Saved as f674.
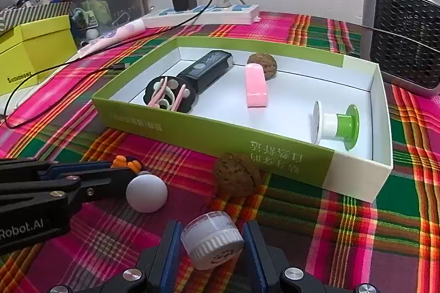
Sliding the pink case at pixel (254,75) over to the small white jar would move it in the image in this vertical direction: down.
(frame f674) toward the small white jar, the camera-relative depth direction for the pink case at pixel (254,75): closer
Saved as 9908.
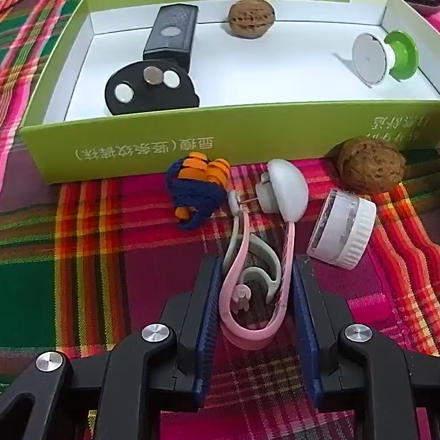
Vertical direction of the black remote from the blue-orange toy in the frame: up
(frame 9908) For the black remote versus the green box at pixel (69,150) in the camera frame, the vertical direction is up.
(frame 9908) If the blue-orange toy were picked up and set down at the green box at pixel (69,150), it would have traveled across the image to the left.
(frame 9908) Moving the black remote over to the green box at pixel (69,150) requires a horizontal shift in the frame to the left.
